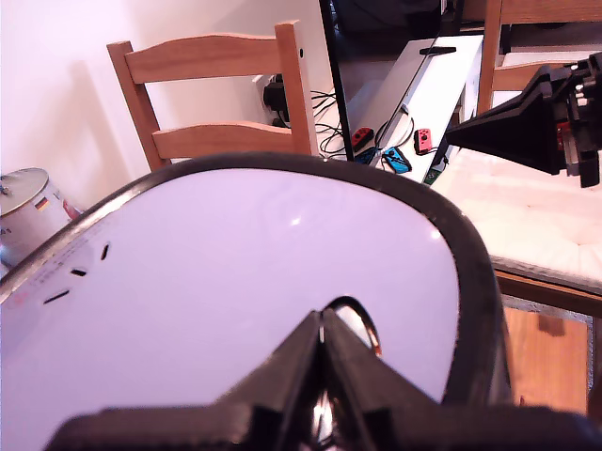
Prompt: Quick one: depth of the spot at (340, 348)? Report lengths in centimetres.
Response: 10.4 cm

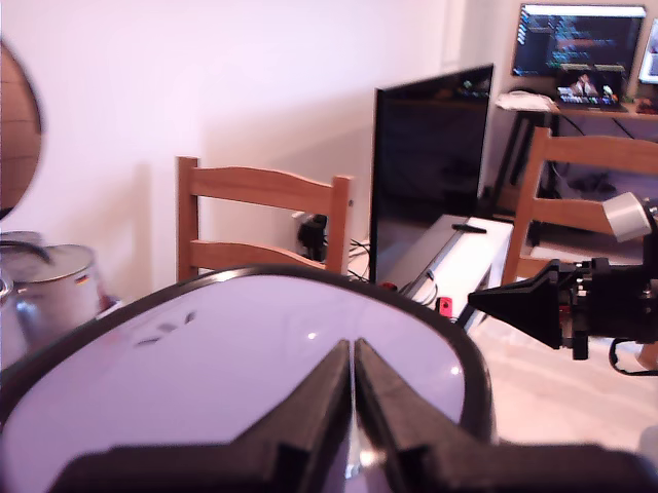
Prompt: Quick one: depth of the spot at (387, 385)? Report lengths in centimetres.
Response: 10.1 cm

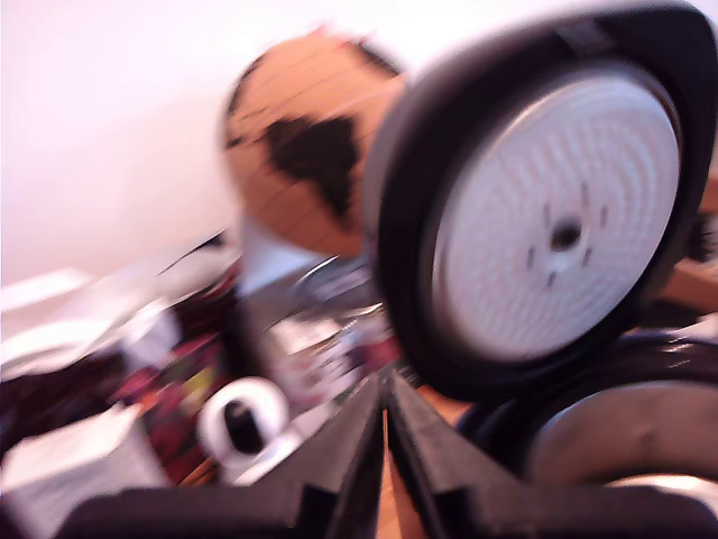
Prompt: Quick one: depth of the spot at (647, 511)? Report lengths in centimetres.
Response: 5.3 cm

